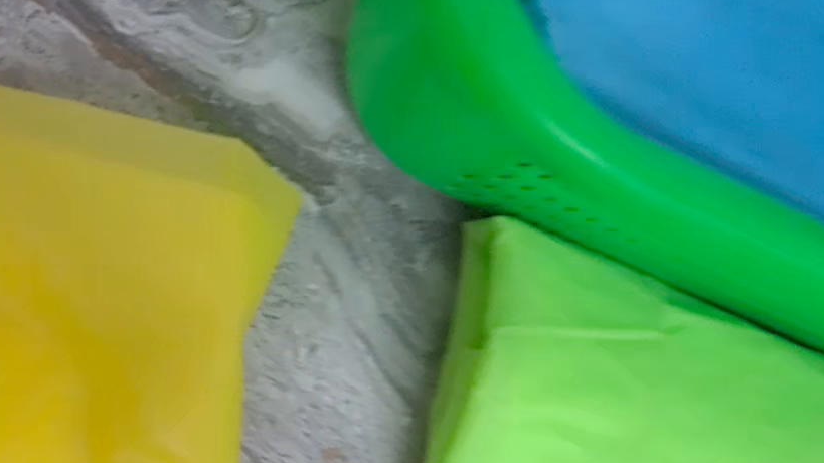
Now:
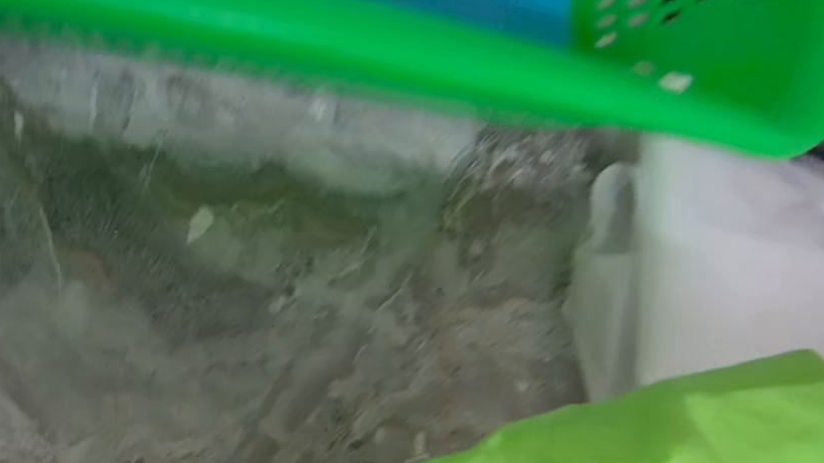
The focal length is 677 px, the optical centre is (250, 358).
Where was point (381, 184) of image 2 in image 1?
hidden
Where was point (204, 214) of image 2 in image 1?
hidden
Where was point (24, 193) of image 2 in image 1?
hidden
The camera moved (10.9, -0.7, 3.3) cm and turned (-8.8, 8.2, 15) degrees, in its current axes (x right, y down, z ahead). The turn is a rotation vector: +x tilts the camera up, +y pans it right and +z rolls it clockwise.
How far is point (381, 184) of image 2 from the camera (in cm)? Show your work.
In image 1: hidden, so can't triangulate
Depth ≈ 25.1 cm
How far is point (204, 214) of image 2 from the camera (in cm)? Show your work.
In image 1: hidden, so can't triangulate
Depth ≈ 22.2 cm
